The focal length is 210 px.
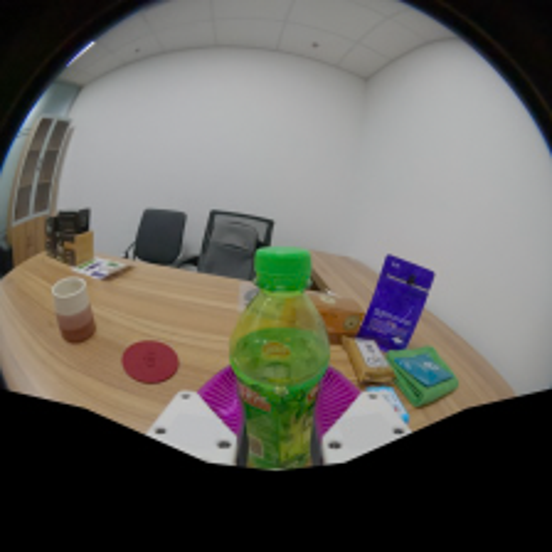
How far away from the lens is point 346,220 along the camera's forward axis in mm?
1685

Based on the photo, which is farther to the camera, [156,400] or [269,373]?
[156,400]

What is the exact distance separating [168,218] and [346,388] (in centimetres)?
151.5

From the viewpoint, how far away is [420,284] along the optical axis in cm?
36.3

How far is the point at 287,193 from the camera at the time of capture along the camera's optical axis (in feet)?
5.152

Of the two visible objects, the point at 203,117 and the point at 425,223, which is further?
the point at 203,117

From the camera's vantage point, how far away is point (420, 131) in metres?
0.823

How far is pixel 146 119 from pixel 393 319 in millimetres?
2130

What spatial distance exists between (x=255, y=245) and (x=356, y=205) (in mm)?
934

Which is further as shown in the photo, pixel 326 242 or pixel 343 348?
pixel 326 242

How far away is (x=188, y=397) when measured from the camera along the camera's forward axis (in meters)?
0.083

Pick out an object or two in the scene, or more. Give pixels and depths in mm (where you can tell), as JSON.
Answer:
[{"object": "purple box", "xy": [397, 299], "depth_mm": 387}, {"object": "teal packet", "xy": [422, 378], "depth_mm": 260}, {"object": "green plastic bottle", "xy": [277, 358], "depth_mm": 87}, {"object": "clear cup", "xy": [75, 304]}, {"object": "round red coaster", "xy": [154, 361], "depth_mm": 248}, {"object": "wooden table", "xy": [173, 316], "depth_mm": 371}]

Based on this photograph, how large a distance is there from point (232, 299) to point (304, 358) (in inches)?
16.98

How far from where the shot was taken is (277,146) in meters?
1.454

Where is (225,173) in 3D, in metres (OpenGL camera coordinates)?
(-0.392, 0.763, -1.469)

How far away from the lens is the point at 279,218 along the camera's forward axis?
1.618 metres

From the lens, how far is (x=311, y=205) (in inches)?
63.72

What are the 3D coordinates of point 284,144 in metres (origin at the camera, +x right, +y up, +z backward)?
(0.056, 1.015, -1.453)
